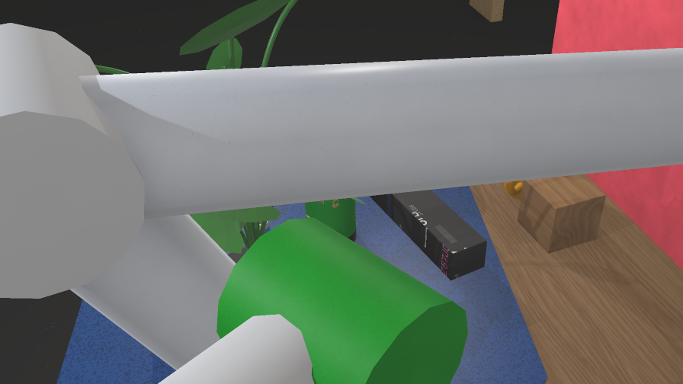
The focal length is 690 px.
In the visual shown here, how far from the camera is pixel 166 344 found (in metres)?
0.335

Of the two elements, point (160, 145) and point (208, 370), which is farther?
point (160, 145)

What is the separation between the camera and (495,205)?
2.721 ft

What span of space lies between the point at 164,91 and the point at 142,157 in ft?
0.095

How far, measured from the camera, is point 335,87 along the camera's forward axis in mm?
293

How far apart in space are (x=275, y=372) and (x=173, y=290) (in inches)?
4.86

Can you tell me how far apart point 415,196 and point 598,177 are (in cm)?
48.9

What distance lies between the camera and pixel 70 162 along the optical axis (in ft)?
0.810

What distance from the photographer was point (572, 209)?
2.386 ft

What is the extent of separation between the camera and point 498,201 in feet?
2.740

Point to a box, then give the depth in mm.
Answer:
(436, 231), 733 mm

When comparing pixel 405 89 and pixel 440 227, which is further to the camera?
pixel 440 227

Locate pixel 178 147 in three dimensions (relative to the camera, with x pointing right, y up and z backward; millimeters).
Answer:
(-64, 18, -270)

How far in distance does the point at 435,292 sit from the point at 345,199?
51.1cm

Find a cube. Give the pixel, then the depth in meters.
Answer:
(561, 211), 0.723 meters

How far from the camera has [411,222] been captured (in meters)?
0.767

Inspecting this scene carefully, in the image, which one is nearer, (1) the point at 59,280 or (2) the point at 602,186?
(1) the point at 59,280

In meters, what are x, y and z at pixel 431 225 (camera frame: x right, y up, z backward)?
(0.096, -0.037, -0.741)

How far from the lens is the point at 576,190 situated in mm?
743
